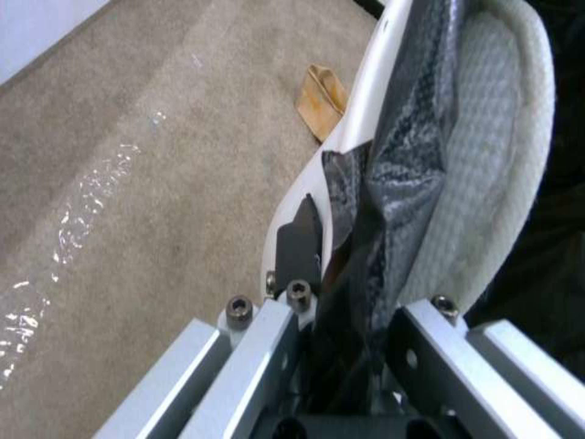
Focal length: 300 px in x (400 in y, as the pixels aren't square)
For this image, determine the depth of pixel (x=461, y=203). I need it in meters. It's about 0.116 meters away.
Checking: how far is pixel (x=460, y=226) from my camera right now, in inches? The camera is 4.6 inches from pixel (x=460, y=226).
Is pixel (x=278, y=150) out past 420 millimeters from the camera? yes
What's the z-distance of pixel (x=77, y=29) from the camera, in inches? Somewhere near 21.5 inches.
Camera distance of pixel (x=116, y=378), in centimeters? I'd estimate 36.2 centimeters.
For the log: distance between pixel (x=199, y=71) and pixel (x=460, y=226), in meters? It comes to 0.655 meters.
